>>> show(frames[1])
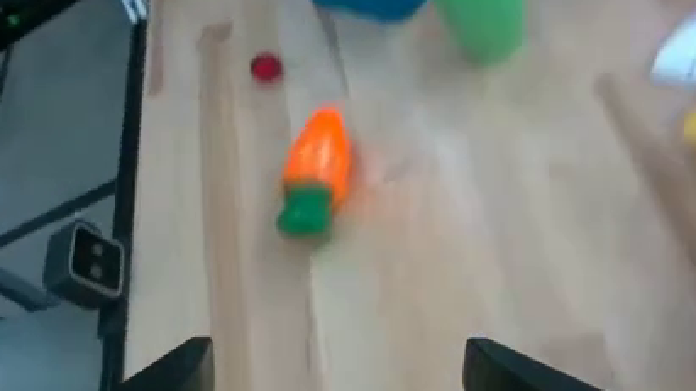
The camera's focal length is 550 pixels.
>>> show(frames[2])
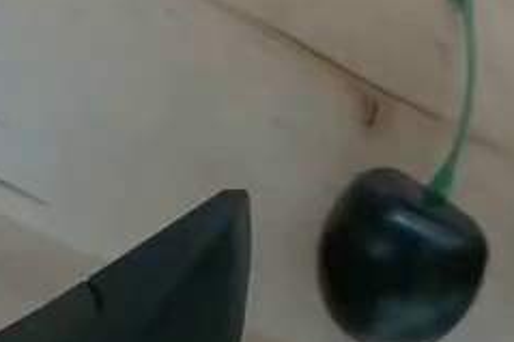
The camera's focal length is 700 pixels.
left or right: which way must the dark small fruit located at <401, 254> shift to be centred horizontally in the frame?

left

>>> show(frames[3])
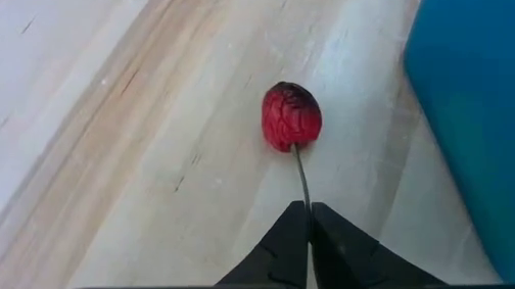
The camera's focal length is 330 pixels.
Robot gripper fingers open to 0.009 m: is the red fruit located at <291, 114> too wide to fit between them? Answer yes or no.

Yes.

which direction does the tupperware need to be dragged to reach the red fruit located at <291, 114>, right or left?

left

